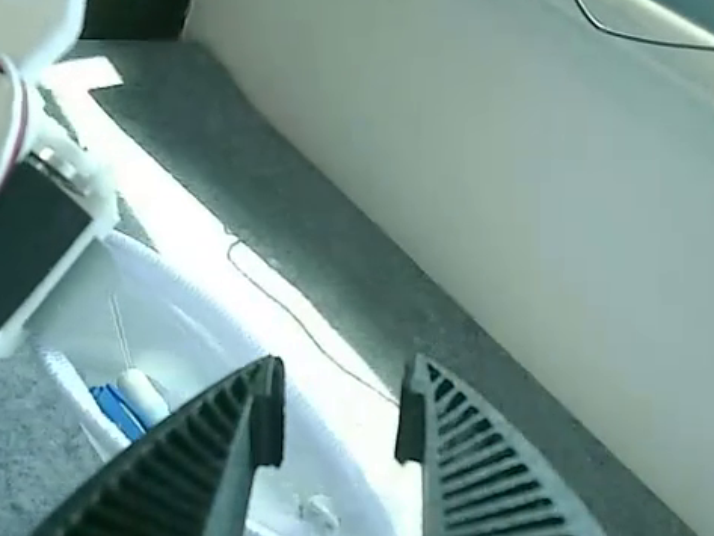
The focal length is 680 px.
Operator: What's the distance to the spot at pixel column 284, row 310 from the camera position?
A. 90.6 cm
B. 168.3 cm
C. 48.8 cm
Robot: C
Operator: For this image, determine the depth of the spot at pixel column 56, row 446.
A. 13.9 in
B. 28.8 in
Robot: A
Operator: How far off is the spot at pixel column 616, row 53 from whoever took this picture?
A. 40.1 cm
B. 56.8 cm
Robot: A
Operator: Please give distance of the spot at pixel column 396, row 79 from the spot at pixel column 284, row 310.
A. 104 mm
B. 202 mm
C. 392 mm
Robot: B
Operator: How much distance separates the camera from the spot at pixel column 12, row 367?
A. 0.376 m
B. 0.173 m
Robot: A
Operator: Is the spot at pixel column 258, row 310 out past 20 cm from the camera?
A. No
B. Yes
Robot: B
